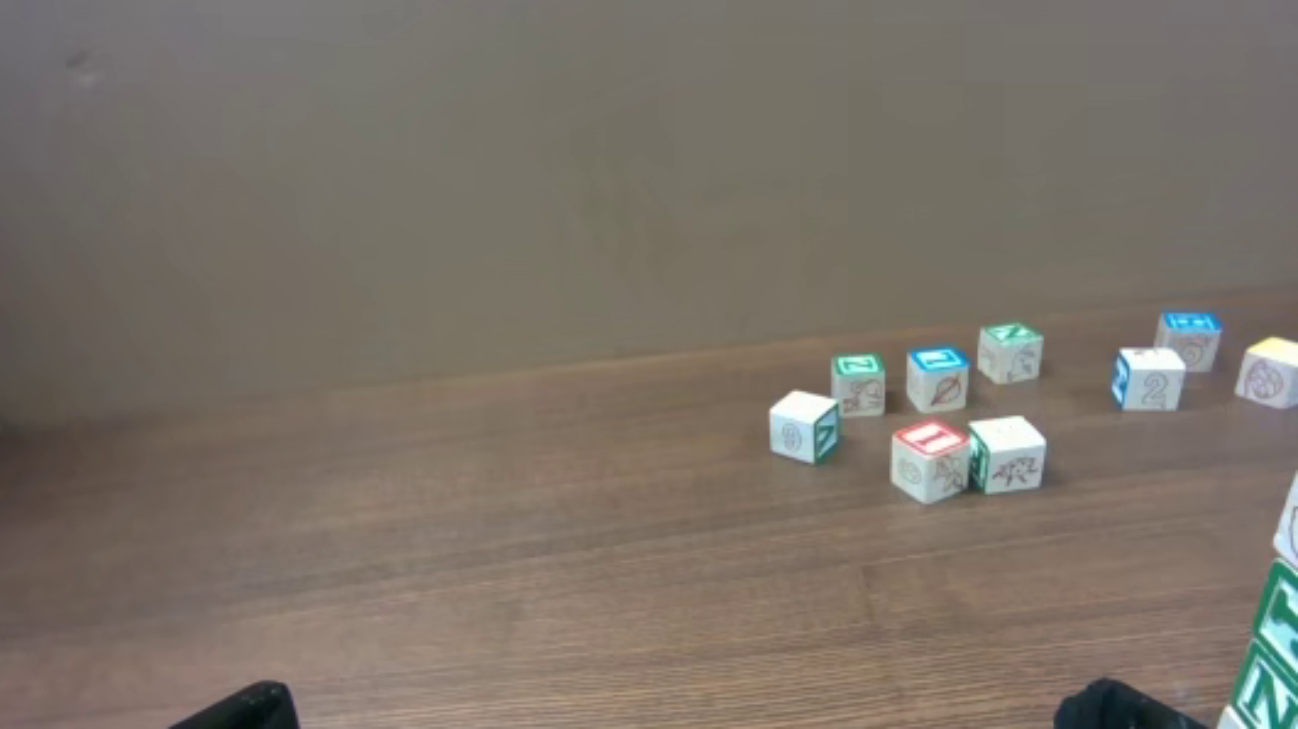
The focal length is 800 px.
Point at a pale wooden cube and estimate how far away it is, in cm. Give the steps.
Location: (1282, 368)
Opposite edges: (1270, 404), (1288, 340)
Apparent size = sqrt((1288 - 1270)^2 + (404 - 340)^2) = 66 px
Physical size ≈ 3.9 cm
Depth = focal length * physical size / apparent size = 800 * 3.9 / 66 = 47.3 cm
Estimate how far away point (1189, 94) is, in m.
0.555
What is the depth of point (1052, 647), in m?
0.325
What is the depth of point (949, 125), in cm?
55.9
